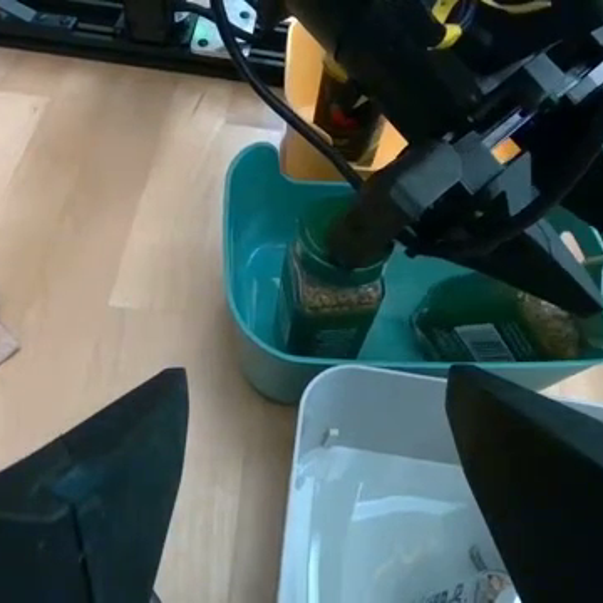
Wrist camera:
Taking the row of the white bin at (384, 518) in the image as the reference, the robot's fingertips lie above it.
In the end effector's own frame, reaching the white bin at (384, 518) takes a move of 0.051 m to the right, 0.147 m down and 0.124 m forward.
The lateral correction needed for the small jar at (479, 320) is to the right.
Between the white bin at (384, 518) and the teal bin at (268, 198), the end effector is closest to the white bin.
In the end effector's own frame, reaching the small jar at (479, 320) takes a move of 0.105 m to the right, 0.057 m down and 0.172 m forward.
